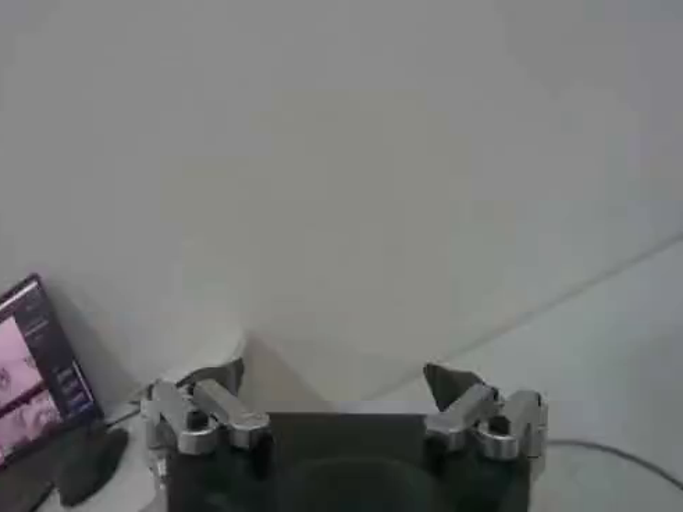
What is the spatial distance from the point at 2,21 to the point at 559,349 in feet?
2.77

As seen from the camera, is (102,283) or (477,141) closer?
(477,141)

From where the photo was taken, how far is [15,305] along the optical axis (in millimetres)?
676

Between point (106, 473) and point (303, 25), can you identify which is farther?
point (303, 25)

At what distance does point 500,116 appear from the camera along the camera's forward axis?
60.9cm

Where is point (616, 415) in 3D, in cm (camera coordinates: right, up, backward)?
(27.1, -15.7, -46.7)

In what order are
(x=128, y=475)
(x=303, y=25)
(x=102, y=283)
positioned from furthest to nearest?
1. (x=102, y=283)
2. (x=303, y=25)
3. (x=128, y=475)

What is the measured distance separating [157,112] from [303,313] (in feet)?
1.16

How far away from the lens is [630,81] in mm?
596

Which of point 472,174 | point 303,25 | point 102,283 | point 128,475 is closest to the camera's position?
point 128,475

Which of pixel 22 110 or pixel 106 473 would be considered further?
pixel 22 110

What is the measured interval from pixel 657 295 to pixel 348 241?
389 mm

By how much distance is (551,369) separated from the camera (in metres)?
0.57

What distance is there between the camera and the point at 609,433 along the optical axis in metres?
0.45

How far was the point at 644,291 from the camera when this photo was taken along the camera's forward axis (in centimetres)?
59.9

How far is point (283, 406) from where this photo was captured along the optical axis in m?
0.74

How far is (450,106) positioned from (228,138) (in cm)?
29.7

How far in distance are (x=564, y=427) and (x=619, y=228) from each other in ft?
1.01

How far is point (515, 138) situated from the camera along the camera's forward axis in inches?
24.31

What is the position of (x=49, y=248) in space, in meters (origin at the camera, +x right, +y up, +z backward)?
(-0.446, 0.012, -0.671)

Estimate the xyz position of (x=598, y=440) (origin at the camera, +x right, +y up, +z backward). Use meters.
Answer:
(0.246, -0.177, -0.454)

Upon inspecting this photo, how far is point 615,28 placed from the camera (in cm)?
57.8

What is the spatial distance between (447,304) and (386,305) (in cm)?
8.9
